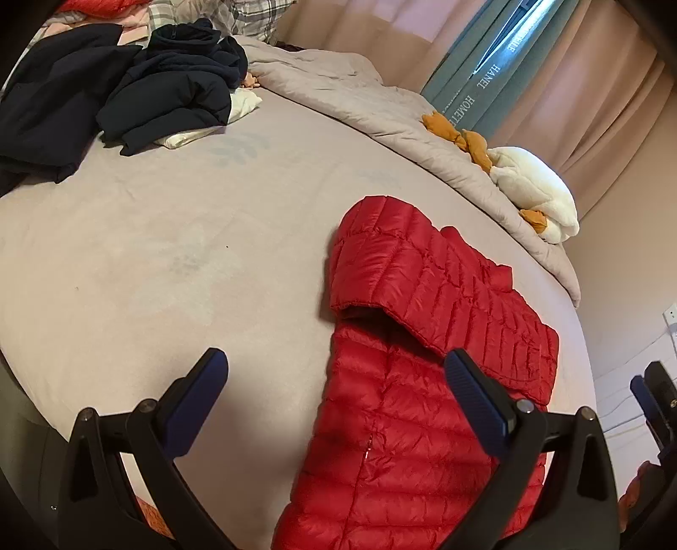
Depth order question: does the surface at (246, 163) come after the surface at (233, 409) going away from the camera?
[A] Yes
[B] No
[A]

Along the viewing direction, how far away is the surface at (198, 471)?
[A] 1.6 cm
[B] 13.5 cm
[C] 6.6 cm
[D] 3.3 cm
[B]

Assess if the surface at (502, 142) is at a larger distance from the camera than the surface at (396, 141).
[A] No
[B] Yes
[B]

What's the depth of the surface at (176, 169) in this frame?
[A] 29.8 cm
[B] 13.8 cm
[A]

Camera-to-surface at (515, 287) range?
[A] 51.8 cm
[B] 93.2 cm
[A]

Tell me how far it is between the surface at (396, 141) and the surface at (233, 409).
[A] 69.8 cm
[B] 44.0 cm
[A]

